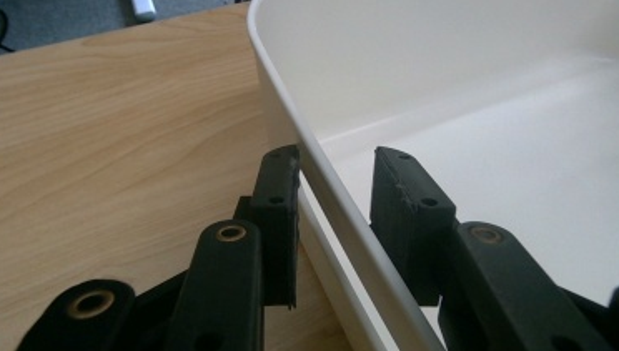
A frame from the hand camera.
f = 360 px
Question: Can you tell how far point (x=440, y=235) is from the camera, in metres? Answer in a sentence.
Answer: Point (x=440, y=235) sits 0.076m from the camera.

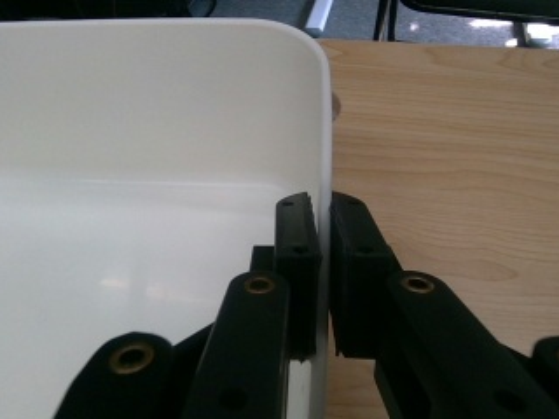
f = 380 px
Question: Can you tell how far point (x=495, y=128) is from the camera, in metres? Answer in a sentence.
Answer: Point (x=495, y=128) sits 0.236m from the camera.

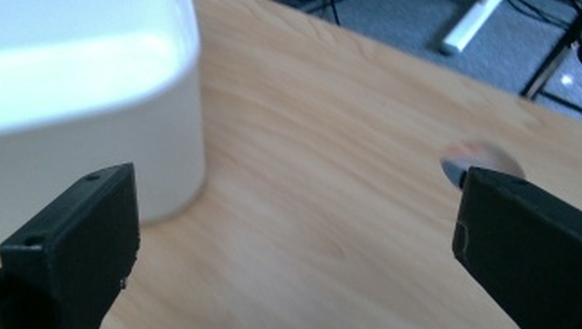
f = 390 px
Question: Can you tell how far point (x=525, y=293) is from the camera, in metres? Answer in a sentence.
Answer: Point (x=525, y=293) sits 0.077m from the camera.

